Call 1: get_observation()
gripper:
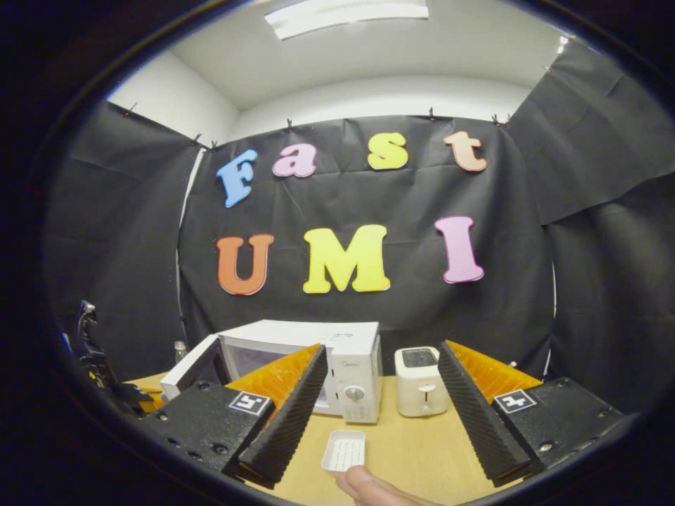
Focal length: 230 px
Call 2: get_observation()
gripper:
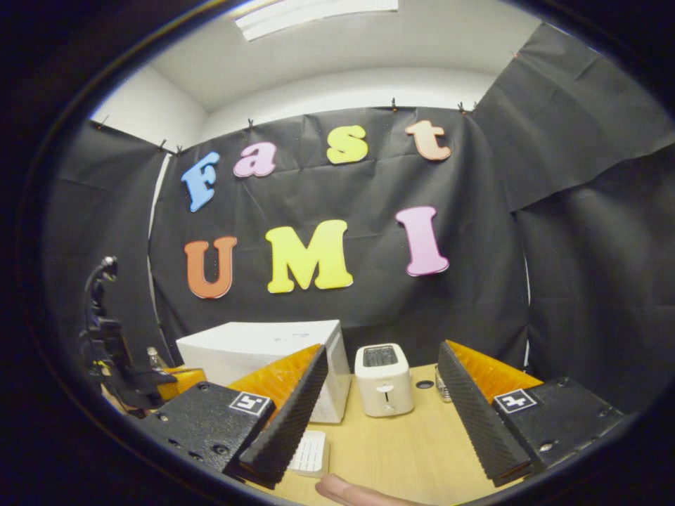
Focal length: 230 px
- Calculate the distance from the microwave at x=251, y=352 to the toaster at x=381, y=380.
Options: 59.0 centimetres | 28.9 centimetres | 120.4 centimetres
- 28.9 centimetres
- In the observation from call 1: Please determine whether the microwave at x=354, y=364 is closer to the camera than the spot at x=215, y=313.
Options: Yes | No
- Yes
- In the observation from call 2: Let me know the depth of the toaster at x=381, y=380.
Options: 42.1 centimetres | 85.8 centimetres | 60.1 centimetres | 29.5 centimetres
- 42.1 centimetres
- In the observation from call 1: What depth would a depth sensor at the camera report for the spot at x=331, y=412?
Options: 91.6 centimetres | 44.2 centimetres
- 44.2 centimetres
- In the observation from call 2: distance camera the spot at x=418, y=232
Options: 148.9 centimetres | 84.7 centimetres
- 84.7 centimetres
